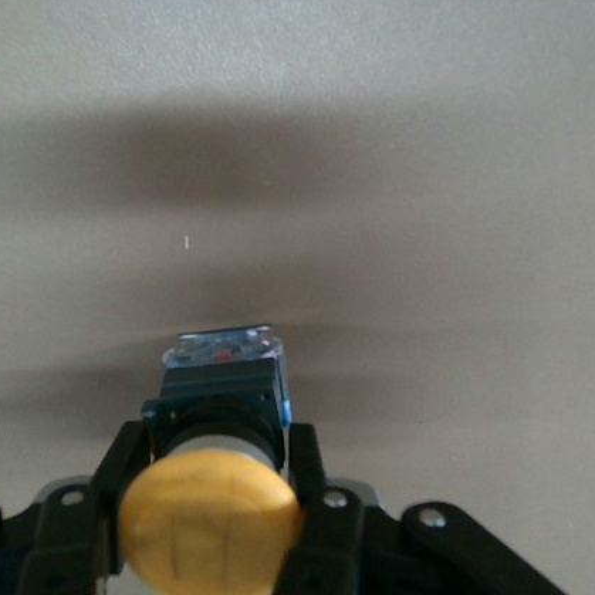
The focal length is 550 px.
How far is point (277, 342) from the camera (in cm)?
18.0
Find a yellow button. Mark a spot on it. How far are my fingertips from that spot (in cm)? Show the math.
Where the fingertips would meet: at (223, 456), depth ≈ 16.4 cm
Yellow button: at (209, 526), depth ≈ 11.2 cm
Ahead = object depth − fingertip depth = 11.2 − 16.4 = -5.2 cm
Right of the fingertips ≈ 0.1 cm
Down from the fingertips ≈ -0.5 cm
Total distance = √(ahead² + right² + down²) = √((-5.2)² + 0.1² + (-0.5)²) = 5.2 cm
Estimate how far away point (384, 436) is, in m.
0.196
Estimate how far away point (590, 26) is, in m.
0.162
